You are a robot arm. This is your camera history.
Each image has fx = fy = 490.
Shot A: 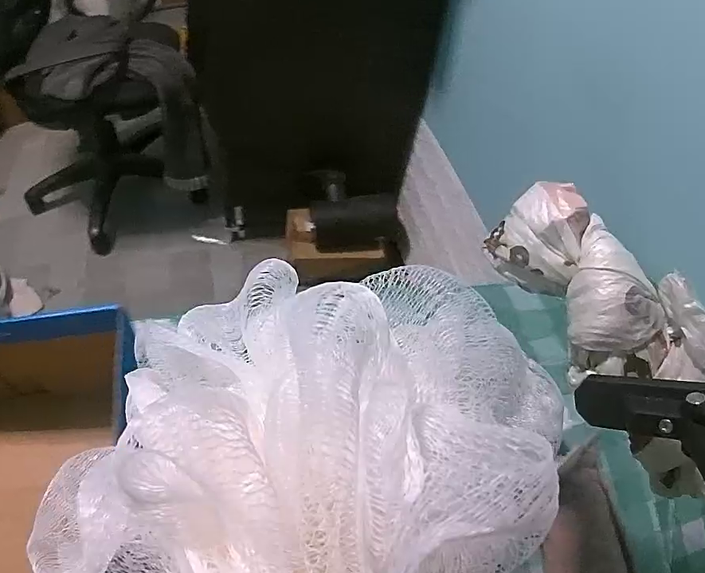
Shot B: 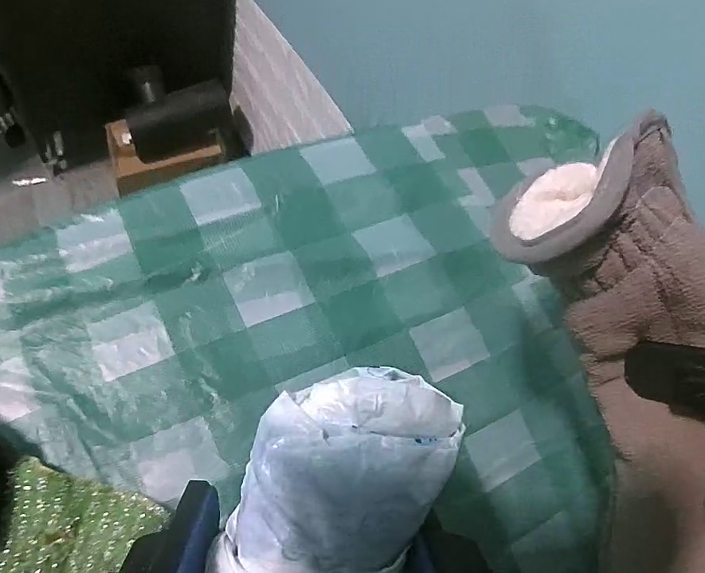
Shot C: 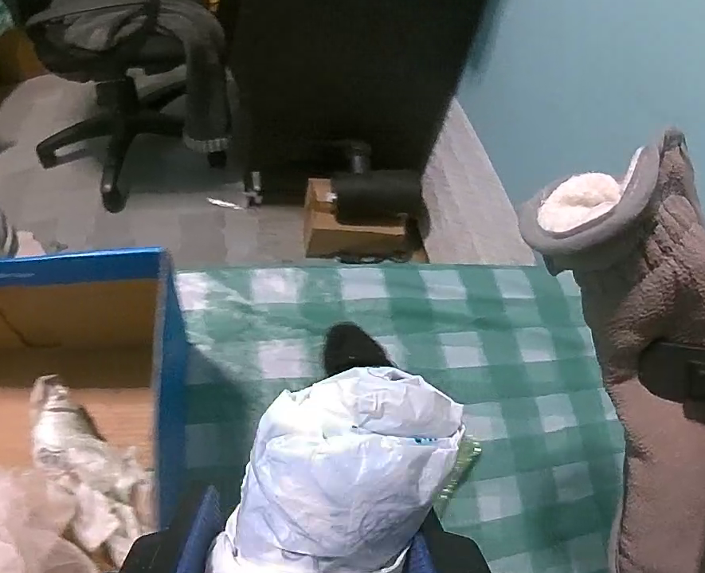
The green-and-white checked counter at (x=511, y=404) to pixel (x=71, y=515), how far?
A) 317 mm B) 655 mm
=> A
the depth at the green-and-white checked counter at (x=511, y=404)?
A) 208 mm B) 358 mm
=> B
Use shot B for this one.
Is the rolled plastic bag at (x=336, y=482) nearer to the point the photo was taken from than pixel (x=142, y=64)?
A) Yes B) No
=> A
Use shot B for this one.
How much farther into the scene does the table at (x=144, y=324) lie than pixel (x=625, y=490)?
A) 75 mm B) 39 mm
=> A
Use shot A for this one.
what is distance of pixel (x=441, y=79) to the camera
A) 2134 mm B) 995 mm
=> B
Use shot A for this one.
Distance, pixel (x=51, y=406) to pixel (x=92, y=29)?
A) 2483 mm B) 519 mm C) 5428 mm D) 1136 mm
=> D
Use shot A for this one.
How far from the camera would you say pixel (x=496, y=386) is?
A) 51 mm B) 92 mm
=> B
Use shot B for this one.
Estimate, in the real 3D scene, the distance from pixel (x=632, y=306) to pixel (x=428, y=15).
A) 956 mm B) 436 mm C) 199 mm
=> B
